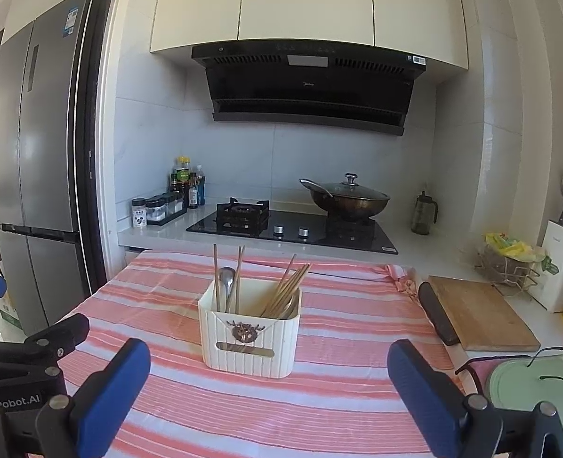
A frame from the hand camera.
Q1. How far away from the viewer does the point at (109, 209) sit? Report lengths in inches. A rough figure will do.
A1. Roughly 35 in

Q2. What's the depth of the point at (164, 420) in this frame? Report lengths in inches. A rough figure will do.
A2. Roughly 13 in

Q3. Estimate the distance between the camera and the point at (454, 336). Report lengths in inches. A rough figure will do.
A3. Roughly 19 in

